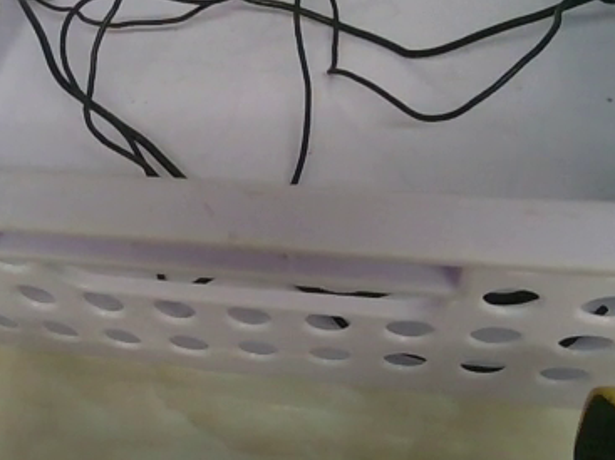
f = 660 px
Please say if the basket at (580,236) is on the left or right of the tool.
The basket at (580,236)? right.

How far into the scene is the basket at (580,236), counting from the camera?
It's about 76 mm away.

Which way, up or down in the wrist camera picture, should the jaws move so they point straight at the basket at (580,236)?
In the picture, up.

